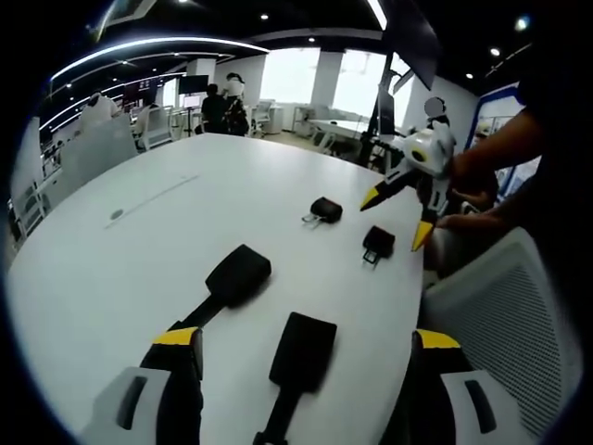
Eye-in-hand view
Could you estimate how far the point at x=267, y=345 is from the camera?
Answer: 17.9 cm.
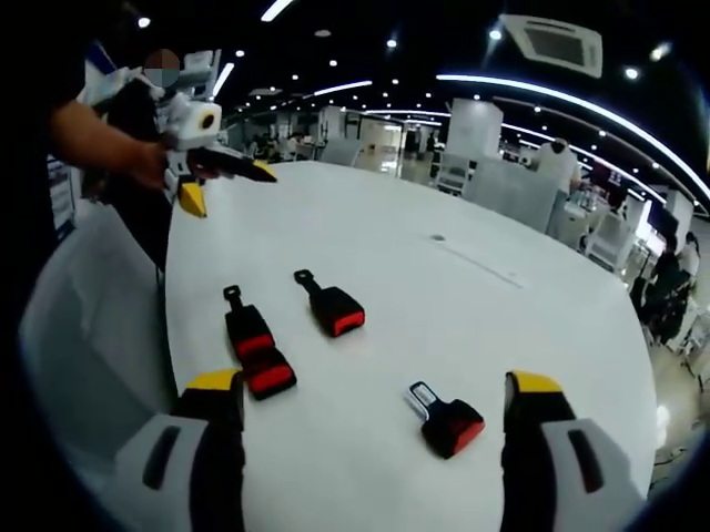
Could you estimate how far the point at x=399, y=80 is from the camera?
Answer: 422.8 cm.
